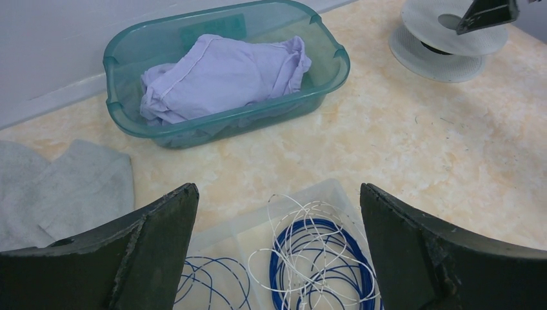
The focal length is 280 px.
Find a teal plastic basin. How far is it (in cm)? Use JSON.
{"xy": [154, 42], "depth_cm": 48.9}
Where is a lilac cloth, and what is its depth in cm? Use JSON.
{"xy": [232, 73], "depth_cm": 41.2}
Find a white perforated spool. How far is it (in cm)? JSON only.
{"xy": [445, 68], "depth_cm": 56.0}
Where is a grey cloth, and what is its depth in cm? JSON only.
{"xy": [63, 196], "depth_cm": 37.7}
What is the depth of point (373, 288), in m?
0.331
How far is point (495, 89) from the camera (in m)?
0.535
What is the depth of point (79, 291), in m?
0.063
